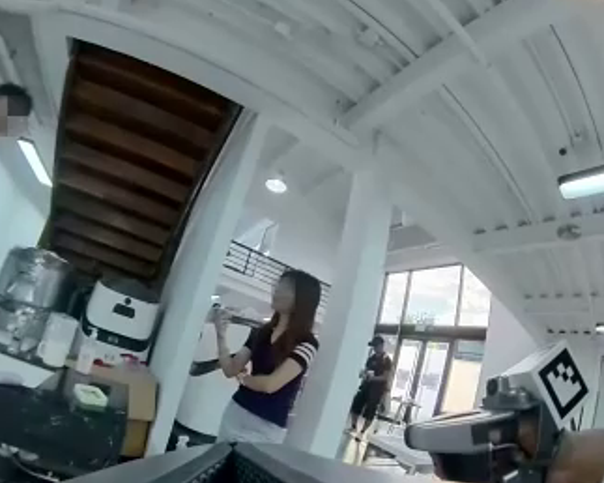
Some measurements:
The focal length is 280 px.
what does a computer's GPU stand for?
Graphics processing unit
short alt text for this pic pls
Tilted view of people in a white indoor space
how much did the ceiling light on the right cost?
Can't tell the light's price from a photo.
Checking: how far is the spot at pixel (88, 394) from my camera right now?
Approximately 0.60 meters
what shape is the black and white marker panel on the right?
It's a square, tilted at an angle.
